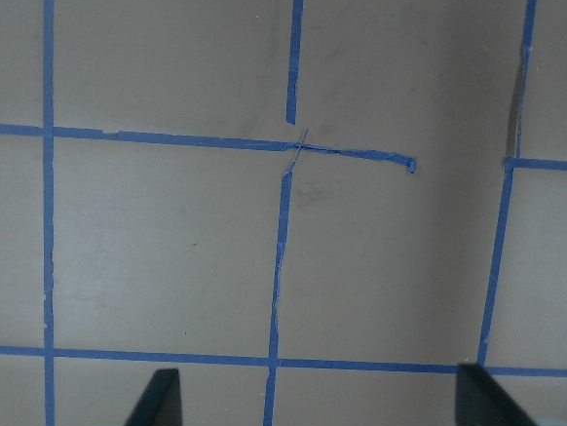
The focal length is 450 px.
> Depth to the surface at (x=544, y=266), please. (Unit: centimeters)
Depth: 50.4 centimeters.
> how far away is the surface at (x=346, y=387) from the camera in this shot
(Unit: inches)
Close to 20.3 inches.
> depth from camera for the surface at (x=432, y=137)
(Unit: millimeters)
475 millimeters, roughly.
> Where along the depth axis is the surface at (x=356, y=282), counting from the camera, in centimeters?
That's 49.6 centimeters.
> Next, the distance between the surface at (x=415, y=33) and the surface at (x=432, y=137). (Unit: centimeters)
Approximately 10.6 centimeters.
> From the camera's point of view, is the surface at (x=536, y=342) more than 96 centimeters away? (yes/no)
no
